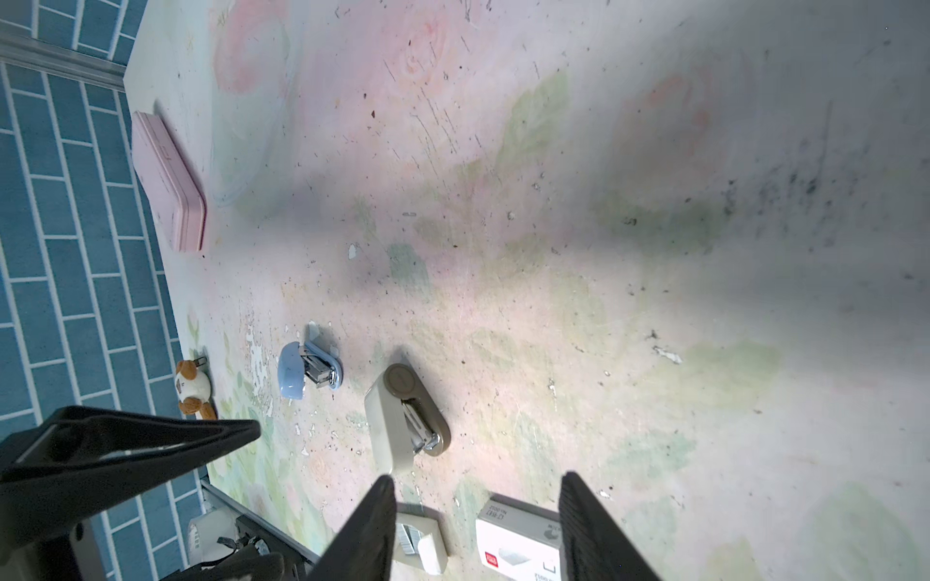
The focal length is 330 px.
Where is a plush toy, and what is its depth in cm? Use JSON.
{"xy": [192, 382], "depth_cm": 50.0}
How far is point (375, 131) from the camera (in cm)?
23.2
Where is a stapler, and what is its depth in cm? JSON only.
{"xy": [408, 428], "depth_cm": 22.2}
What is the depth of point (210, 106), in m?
0.39
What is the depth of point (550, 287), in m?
0.17
